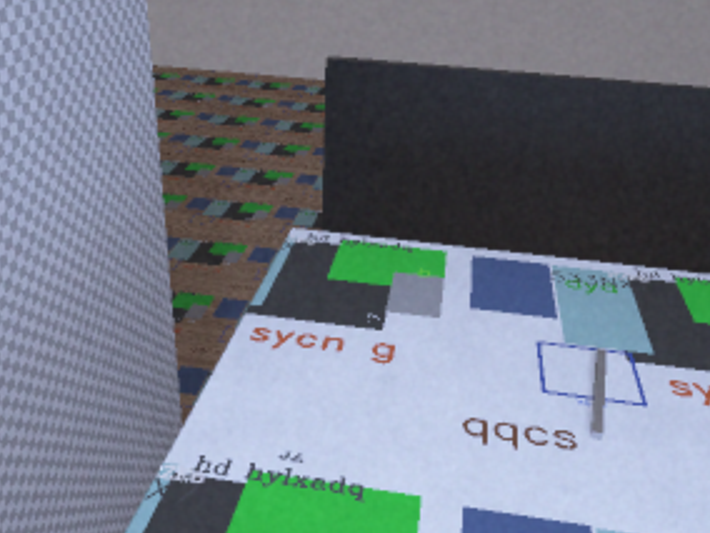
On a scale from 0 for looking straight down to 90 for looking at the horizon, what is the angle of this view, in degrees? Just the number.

61

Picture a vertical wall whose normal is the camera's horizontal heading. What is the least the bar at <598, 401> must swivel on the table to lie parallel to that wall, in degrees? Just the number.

72

